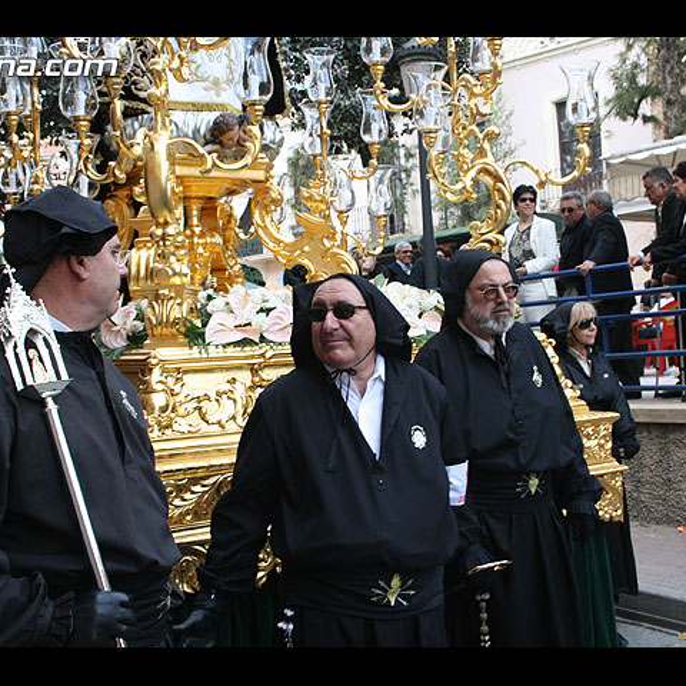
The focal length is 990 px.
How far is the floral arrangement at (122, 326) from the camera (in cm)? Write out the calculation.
Endpoints: (121, 300), (121, 355)
Physical span ≈ 26.1 cm
Apparent span = 355 - 300 = 55 px
Depth = focal length × physical span / apparent span = 990 × 26.1 / 55 = 469.8 cm
